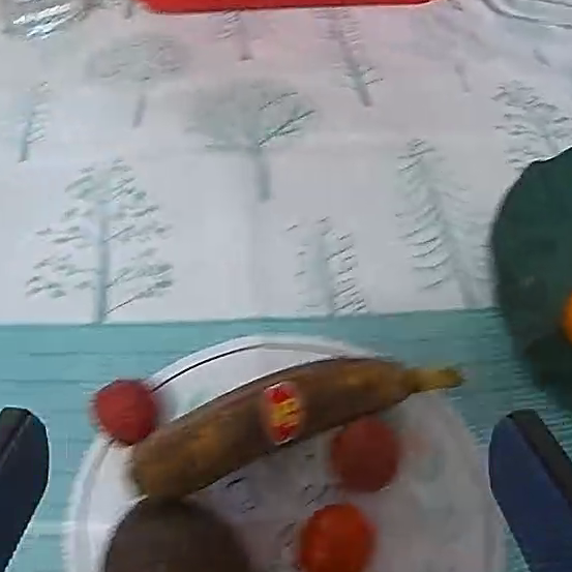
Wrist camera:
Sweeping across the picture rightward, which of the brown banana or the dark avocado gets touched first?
The dark avocado
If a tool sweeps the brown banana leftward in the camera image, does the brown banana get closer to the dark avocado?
Yes
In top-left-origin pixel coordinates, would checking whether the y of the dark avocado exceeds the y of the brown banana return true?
Yes
